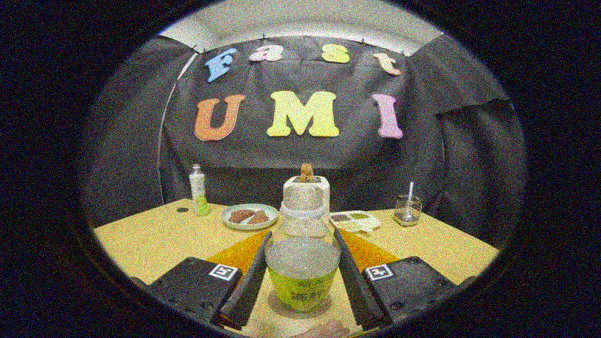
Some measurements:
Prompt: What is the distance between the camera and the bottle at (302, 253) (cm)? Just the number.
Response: 8.4

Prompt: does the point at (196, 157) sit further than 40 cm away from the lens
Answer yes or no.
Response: yes

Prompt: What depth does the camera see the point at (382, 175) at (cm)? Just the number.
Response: 65.7

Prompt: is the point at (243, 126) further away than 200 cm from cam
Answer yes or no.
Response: no

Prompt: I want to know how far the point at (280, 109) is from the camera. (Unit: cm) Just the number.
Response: 66.7

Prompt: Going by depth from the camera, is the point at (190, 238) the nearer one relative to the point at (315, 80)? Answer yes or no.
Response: yes

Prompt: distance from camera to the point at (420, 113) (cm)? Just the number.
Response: 65.0

